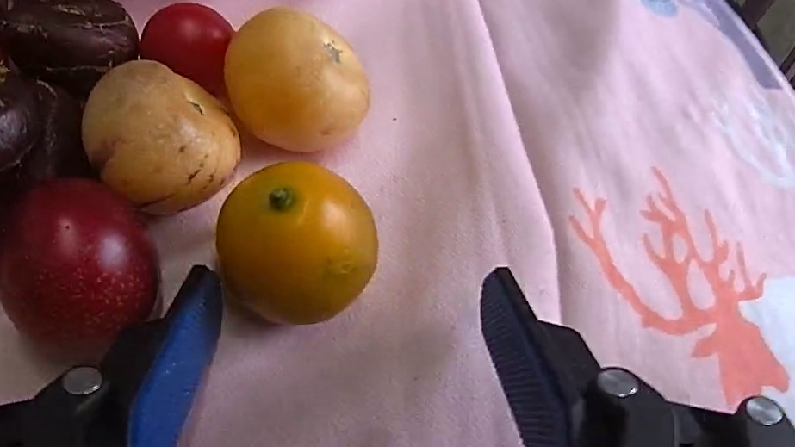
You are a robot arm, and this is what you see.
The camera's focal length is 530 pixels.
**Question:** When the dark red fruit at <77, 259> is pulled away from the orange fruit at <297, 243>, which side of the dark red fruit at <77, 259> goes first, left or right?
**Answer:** left

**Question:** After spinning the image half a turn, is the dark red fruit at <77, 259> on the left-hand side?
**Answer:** no

